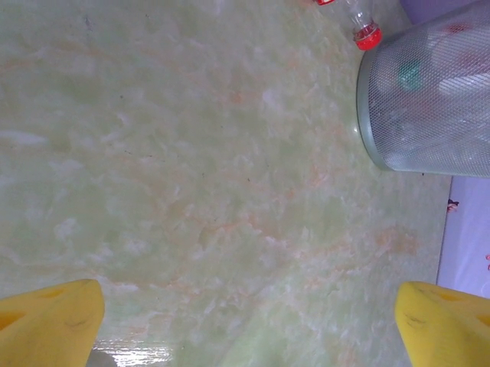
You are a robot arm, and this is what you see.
Which edge of the photo, right or left, is the cap at (366,43) farther from? Answer: Left.
From which side should air be blown at the red-labelled bottle at (356,11) to move it toward the photo's middle, left or right? Answer: Right.
Suppose the image is cut in two down the middle and only the left piece is saved. Is the cap at (366,43) in the saved piece? Answer: No.
